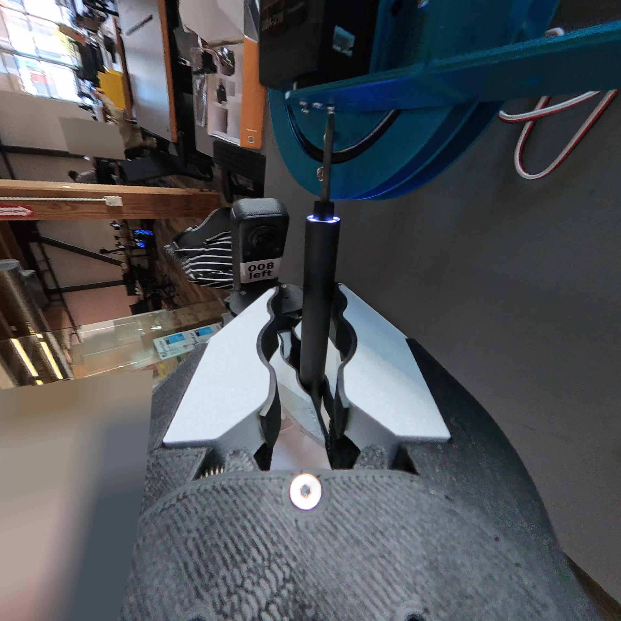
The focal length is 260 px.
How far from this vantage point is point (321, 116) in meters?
0.118

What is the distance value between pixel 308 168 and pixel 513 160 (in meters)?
0.100

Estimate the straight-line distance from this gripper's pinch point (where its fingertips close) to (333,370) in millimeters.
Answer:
65

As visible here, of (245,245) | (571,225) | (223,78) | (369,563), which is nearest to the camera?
(369,563)

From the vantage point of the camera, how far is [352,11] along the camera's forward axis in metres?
0.080

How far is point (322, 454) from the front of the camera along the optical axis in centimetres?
25.7

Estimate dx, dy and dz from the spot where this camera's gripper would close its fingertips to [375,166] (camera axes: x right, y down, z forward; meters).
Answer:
(0.028, -0.045, -0.049)

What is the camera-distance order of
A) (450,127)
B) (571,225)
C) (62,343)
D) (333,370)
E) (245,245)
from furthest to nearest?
(62,343) > (245,245) > (333,370) > (571,225) > (450,127)

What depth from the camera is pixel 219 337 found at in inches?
3.78

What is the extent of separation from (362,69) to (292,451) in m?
0.293

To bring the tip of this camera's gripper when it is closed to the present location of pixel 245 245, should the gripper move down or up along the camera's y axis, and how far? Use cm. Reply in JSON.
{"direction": "up", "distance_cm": 4.0}

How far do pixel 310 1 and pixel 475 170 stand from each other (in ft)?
0.360

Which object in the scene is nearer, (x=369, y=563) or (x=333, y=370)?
(x=369, y=563)

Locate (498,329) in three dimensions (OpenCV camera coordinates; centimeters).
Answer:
(10.7, 1.1, 14.8)

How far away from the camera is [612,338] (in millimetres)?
113

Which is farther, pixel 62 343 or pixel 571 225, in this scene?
pixel 62 343

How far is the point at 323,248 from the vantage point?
0.407 feet

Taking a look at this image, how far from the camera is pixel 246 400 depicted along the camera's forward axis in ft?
0.239

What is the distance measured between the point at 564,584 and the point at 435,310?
146 millimetres

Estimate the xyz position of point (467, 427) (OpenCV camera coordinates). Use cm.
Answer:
(3.9, 2.9, 6.6)

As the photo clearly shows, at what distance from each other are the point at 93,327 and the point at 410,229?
3.974 metres

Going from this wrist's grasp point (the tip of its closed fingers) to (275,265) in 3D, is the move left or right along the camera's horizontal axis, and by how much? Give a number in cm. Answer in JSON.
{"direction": "left", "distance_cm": 3.2}

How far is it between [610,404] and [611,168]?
10.1 centimetres

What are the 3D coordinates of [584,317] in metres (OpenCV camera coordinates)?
(0.125, 0.003, 0.119)

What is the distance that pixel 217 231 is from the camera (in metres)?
1.301

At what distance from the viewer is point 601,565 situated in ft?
0.434

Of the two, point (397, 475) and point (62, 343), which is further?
point (62, 343)
